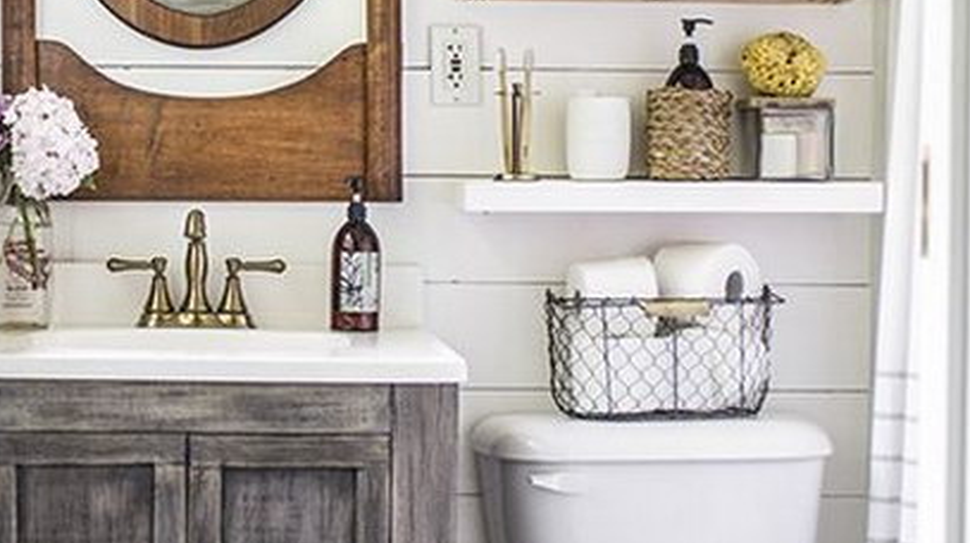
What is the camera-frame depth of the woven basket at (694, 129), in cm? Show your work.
Opposite edges: (689, 89), (689, 182)
Real size across the line of sight ≈ 13.9 cm
Size in the image = 182 - 89 = 93 px
Focal length ≈ 1780 px
Distance from the camera = focal length × real size / size in the image = 1780 × 13.9 / 93 = 266.0 cm
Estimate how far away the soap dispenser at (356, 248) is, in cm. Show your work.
Opposite edges: (359, 180), (354, 335)
Real size across the line of sight ≈ 23.1 cm
Size in the image = √((359 - 354)² + (335 - 180)²) = 155 px
Distance from the camera = focal length × real size / size in the image = 1780 × 23.1 / 155 = 265.3 cm
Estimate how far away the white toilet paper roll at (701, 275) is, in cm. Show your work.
Opposite edges: (653, 271), (760, 271)
Real size across the line of sight ≈ 15.7 cm
Size in the image = 760 - 653 = 107 px
Distance from the camera = focal length × real size / size in the image = 1780 × 15.7 / 107 = 261.2 cm
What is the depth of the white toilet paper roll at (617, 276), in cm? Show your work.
Opposite edges: (565, 282), (657, 277)
Real size across the line of sight ≈ 13.5 cm
Size in the image = √((657 - 565)² + (282 - 277)²) = 92 px
Distance from the camera = focal length × real size / size in the image = 1780 × 13.5 / 92 = 261.2 cm
